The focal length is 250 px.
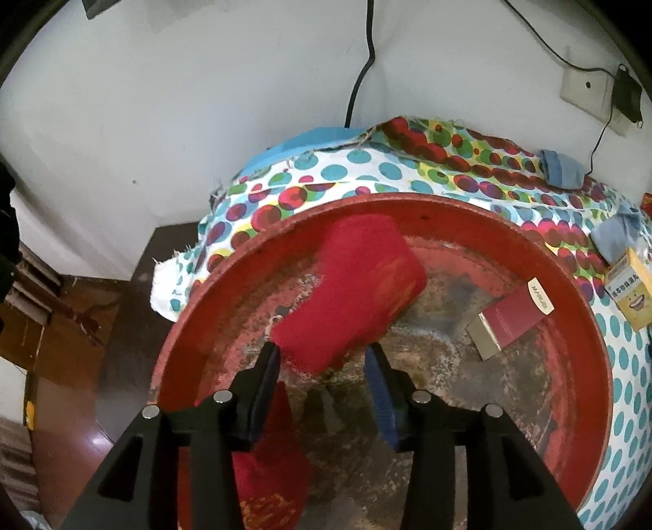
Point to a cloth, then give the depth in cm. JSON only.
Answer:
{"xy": [367, 171], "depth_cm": 21.3}

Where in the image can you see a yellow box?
(628, 290)

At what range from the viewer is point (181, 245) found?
0.456 meters

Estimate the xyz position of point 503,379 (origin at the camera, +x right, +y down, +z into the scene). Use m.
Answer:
(0.125, 0.068, 0.129)

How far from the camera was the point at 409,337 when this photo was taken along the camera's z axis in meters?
0.158

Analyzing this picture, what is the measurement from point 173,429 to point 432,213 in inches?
7.88

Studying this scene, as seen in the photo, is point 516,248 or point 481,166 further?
point 481,166

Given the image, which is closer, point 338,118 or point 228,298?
point 228,298

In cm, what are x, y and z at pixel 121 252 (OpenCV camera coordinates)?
(-73.3, -10.3, 69.6)

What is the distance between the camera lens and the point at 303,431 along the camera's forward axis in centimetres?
13.9

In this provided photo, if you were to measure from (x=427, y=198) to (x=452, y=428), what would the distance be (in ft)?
0.510

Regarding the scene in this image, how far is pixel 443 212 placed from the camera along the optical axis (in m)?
0.168

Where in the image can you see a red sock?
[354, 294]

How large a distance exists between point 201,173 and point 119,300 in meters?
1.057

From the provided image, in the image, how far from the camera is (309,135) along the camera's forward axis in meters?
0.239

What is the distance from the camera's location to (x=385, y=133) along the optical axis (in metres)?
0.235

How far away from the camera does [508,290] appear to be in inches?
6.21

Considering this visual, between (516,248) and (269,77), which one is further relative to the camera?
(269,77)

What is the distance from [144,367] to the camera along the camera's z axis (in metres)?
0.336

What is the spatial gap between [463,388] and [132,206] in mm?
693

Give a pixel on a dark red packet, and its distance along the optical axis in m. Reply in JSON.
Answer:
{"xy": [514, 318], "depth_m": 0.121}

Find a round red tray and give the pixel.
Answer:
(586, 325)
